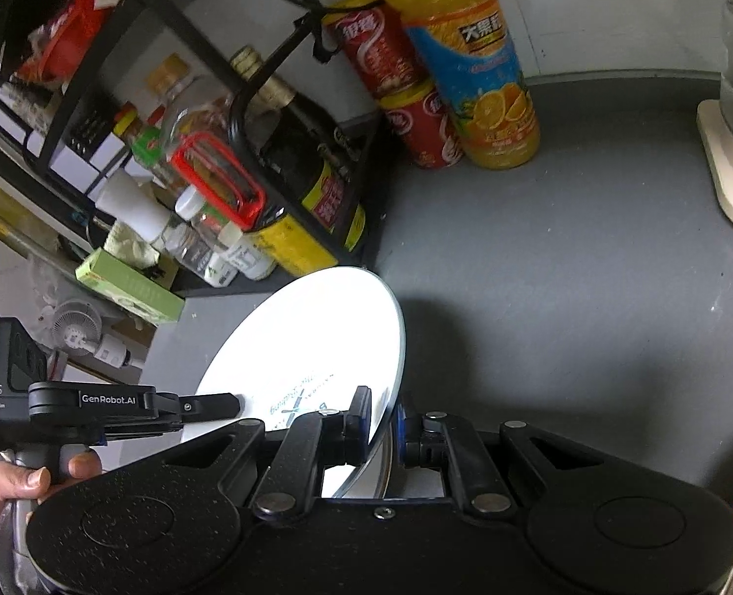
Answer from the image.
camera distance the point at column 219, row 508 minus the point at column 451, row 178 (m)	-0.303
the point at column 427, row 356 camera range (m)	0.277
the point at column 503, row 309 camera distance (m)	0.262
